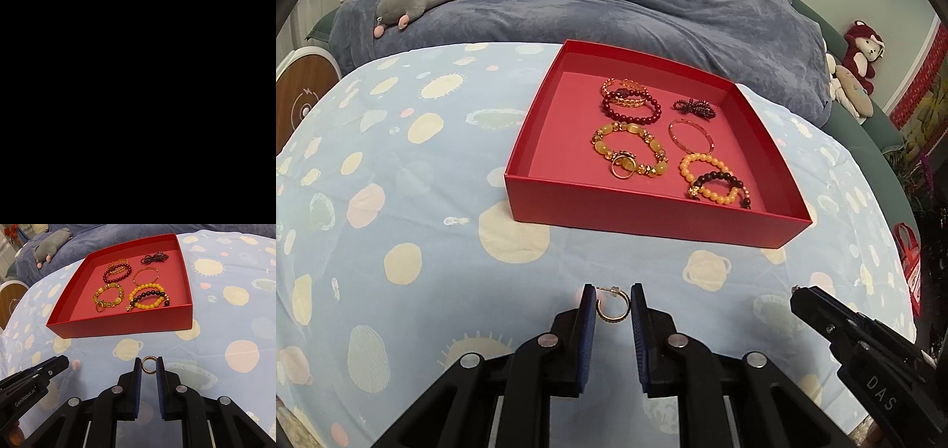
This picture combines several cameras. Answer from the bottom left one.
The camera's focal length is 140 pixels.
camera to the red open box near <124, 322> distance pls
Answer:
~18.4 centimeters
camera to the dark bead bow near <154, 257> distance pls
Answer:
~28.8 centimeters
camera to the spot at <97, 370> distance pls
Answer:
~19.9 centimeters
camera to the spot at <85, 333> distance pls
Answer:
~22.2 centimeters
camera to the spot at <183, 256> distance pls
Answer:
~27.4 centimeters
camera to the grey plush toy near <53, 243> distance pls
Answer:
~83.7 centimeters
